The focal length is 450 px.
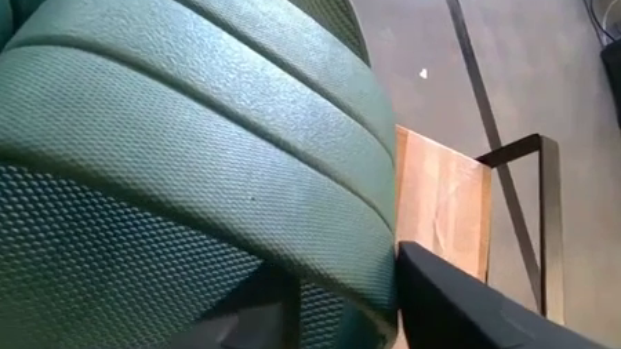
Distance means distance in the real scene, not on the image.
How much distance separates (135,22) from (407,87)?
1715 millimetres

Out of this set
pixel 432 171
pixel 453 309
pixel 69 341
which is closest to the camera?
pixel 453 309

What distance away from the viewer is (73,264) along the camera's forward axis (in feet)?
0.315

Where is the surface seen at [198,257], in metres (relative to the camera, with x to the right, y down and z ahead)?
(-0.027, 0.020, 0.108)

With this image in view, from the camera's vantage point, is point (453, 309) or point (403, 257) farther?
point (403, 257)

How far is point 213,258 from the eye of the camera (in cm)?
10.9

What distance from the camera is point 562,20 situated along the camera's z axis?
7.917 ft

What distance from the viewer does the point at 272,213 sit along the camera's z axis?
0.080m

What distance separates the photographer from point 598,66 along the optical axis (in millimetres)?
2451

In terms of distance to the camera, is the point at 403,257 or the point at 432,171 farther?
the point at 432,171

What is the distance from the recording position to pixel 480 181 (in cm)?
20.8

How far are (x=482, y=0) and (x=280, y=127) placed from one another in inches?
91.68

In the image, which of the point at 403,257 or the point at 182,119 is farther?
the point at 403,257

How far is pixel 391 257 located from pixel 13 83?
3.07 inches

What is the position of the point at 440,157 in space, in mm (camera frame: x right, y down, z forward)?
(58, -7, 199)

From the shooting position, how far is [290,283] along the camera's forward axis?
83mm

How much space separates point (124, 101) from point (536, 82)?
7.783 ft

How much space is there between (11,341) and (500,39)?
231.6 cm

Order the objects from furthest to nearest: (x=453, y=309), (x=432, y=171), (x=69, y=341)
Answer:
(x=432, y=171), (x=69, y=341), (x=453, y=309)

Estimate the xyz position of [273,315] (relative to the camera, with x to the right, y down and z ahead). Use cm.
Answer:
(-0.6, 2.2, 6.9)

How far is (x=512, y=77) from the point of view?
2054 mm

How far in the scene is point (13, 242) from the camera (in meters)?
0.091

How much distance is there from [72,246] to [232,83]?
50 mm
